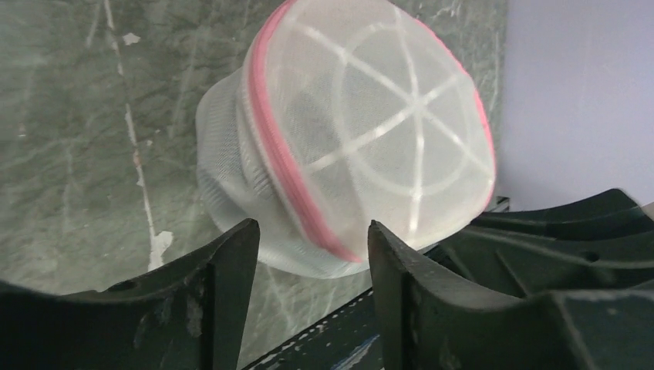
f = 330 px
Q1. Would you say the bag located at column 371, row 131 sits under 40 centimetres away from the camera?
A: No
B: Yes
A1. B

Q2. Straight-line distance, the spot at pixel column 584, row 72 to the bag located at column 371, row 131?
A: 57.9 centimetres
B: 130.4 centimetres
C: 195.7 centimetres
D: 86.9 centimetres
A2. A

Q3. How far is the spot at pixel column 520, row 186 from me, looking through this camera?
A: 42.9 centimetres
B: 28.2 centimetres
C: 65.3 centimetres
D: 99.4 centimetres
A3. C

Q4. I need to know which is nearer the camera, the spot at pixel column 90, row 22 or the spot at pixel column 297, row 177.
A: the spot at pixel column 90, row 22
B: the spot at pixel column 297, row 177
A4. B

